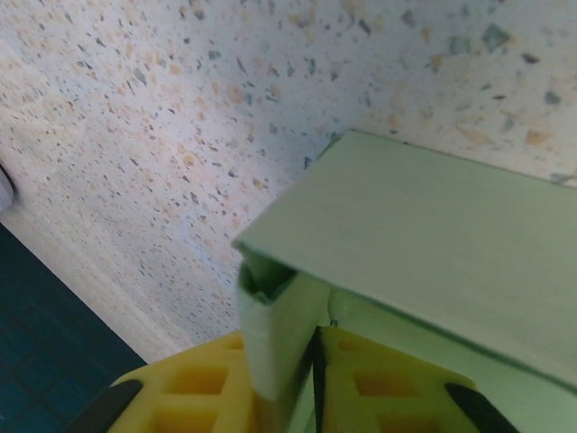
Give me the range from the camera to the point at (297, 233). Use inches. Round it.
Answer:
2
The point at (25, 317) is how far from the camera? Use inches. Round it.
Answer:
14
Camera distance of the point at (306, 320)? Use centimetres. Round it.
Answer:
7
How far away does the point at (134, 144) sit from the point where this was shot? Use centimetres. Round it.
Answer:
12
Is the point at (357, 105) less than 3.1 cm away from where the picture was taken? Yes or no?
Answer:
no
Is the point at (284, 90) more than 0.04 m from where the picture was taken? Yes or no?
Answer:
yes
